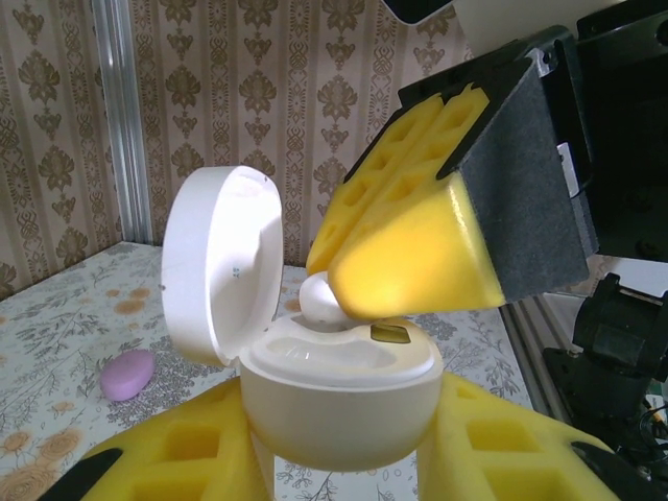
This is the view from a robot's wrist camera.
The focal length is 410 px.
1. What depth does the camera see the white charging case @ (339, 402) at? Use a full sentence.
The z-distance from the camera to the white charging case @ (339, 402) is 6.2 centimeters.
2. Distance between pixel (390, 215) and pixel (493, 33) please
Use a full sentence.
The distance from pixel (390, 215) to pixel (493, 33) is 9.1 centimeters.
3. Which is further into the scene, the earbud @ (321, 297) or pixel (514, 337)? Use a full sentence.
Of the earbud @ (321, 297) and pixel (514, 337), the more distant from the viewpoint is pixel (514, 337).
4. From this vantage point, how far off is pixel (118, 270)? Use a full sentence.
Seen from the camera, pixel (118, 270) lies at a depth of 67.6 centimeters.
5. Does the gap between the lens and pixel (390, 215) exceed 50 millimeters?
Yes
